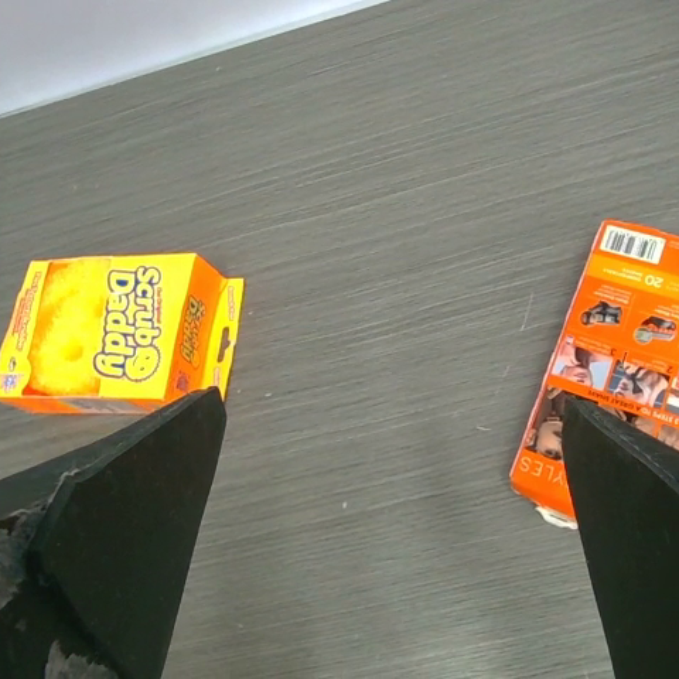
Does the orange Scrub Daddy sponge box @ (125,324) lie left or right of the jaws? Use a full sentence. Aligning the TCP with the orange Scrub Daddy sponge box @ (125,324) requires a shift to the left.
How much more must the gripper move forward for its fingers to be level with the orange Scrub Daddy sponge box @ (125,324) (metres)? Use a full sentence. The axial distance from the jaws to the orange Scrub Daddy sponge box @ (125,324) is 0.181 m.
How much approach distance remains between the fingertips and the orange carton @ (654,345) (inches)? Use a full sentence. Along the gripper's pointing direction, the orange carton @ (654,345) lies ahead of the fingertips by 5.4 in.
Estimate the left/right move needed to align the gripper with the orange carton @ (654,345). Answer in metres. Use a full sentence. Seen from the wrist camera, the orange carton @ (654,345) is offset from the fingertips by 0.147 m to the right.
